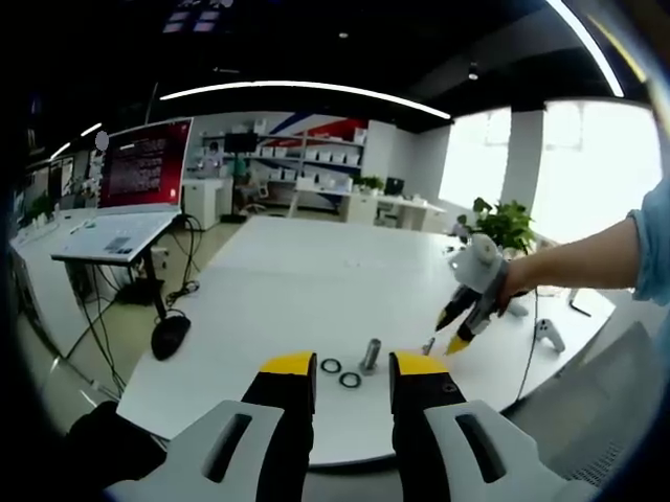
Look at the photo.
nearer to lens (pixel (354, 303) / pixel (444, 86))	Pixel (354, 303).
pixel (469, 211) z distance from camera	11 feet.
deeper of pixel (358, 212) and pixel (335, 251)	Pixel (358, 212).
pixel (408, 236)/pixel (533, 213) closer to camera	Pixel (408, 236).
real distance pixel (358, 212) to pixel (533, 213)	8 feet.
